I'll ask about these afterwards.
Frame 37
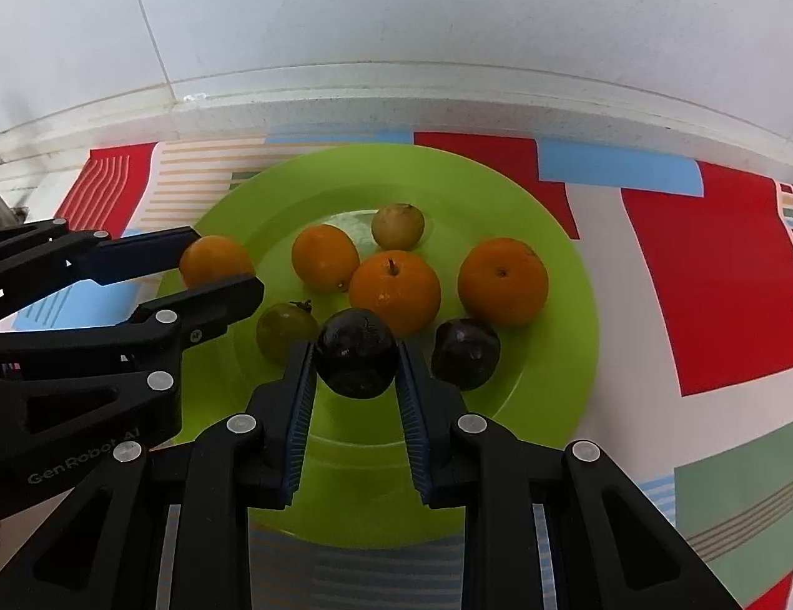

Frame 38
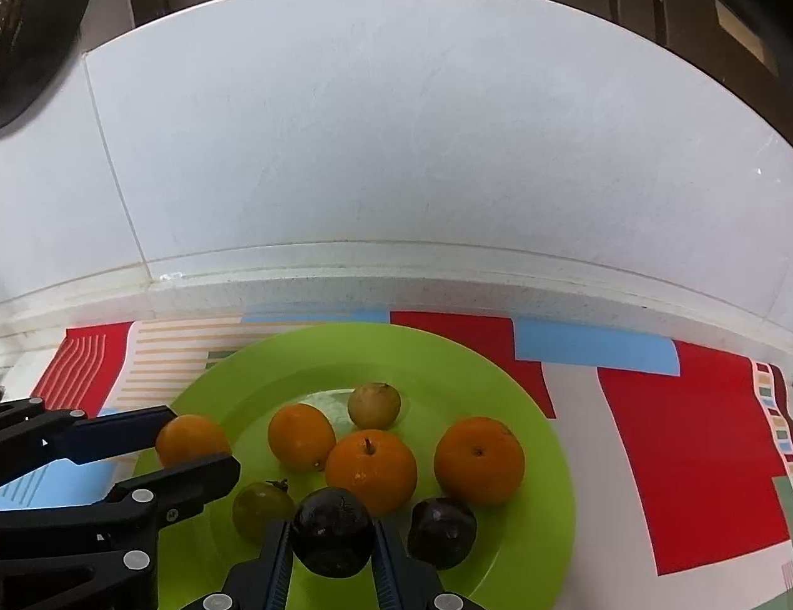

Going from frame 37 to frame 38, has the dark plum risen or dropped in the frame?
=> dropped
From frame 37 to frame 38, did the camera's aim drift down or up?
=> up
